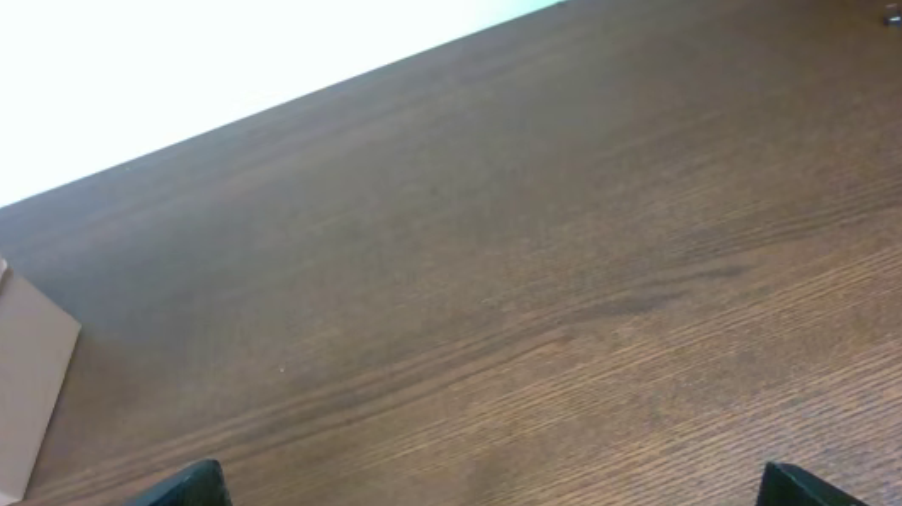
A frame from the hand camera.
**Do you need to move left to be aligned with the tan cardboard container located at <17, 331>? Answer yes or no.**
yes

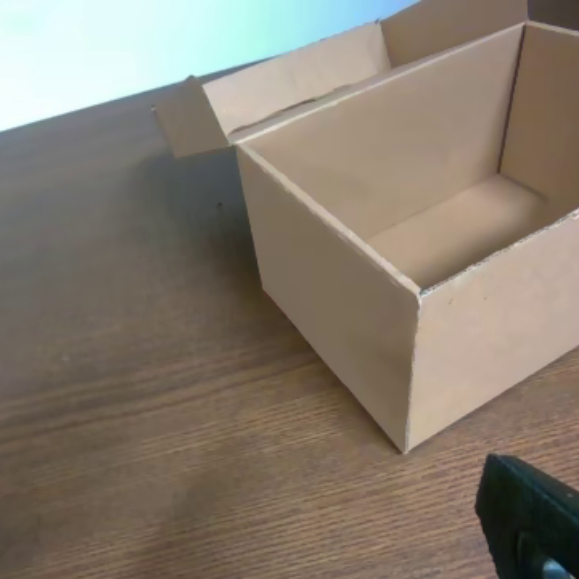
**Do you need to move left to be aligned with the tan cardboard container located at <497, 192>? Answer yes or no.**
no

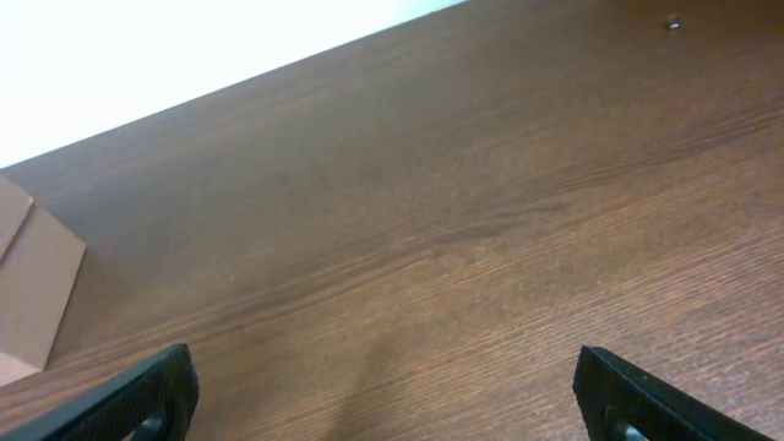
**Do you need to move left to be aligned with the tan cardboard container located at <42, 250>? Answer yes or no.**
yes

